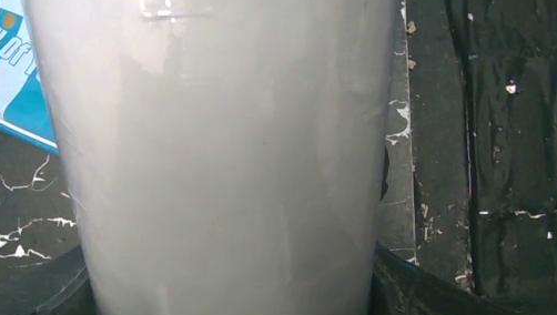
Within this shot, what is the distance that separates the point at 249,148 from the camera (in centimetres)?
6.5

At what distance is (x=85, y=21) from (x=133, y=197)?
0.03 metres

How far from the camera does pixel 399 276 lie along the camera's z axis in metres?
0.10

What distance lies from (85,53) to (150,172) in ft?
0.06

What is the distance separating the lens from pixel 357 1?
68 millimetres

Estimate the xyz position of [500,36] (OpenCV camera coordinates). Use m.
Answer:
(0.139, -0.076, 0.313)

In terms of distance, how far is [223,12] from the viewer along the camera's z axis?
60mm

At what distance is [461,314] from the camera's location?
8.8cm

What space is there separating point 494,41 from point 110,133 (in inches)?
11.87

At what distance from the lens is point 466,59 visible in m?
0.32

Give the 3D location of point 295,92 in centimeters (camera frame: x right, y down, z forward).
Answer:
(0.2, -0.9, 6.6)

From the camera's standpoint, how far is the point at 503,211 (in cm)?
29.6

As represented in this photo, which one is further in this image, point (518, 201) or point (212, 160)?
point (518, 201)

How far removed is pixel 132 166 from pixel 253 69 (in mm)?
22

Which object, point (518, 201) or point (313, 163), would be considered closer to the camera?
point (313, 163)

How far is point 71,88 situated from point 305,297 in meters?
0.05

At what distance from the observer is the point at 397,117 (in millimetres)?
308

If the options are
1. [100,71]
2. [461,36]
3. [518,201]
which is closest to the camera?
[100,71]

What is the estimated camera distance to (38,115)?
319mm

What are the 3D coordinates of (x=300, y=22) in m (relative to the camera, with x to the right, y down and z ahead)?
(0.003, -0.018, 0.063)

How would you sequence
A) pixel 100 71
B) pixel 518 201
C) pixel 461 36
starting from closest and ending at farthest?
pixel 100 71 < pixel 518 201 < pixel 461 36

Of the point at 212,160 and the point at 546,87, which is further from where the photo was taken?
the point at 546,87
